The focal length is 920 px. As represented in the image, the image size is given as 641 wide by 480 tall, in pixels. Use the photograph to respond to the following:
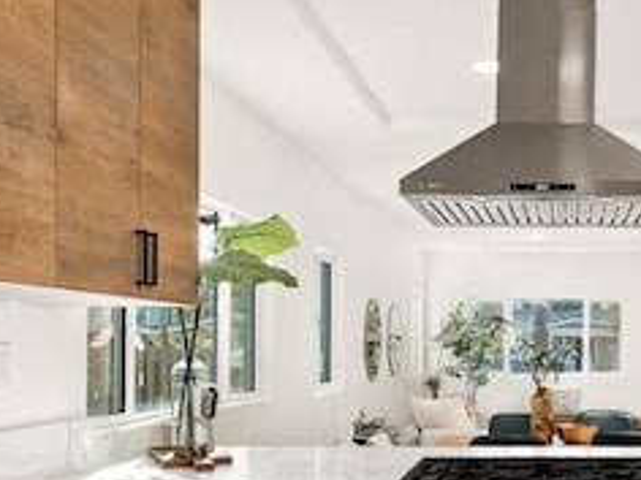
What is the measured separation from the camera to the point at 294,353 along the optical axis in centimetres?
516

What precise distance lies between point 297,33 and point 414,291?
6474mm

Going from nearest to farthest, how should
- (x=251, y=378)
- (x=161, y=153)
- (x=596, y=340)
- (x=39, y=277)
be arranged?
(x=39, y=277), (x=161, y=153), (x=251, y=378), (x=596, y=340)

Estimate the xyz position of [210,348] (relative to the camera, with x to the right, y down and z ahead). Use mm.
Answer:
(-451, 474, 4097)

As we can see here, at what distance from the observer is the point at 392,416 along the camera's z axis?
8.16 metres

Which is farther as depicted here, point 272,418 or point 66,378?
point 272,418

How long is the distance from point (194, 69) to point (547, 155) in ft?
3.32

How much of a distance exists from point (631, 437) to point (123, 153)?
18.9 ft

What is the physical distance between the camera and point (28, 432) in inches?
101

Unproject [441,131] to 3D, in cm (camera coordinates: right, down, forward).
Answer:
(66, -57, 497)

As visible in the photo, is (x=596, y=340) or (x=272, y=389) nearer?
(x=272, y=389)

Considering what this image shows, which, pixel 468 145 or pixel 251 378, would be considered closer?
pixel 468 145

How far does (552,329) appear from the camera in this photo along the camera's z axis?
1053cm

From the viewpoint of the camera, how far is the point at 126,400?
132 inches

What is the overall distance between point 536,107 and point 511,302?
8.26m

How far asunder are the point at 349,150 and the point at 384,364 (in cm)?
298

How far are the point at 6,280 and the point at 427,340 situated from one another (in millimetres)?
8788

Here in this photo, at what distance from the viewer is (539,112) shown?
2601 millimetres

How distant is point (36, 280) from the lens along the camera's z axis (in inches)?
76.2

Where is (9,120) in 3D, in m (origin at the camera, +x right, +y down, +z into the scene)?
(-0.55, -0.21, 1.89)

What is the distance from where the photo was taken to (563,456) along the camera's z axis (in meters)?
2.65

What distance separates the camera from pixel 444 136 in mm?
5083

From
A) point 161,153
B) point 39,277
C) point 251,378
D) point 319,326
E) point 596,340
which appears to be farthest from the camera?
point 596,340
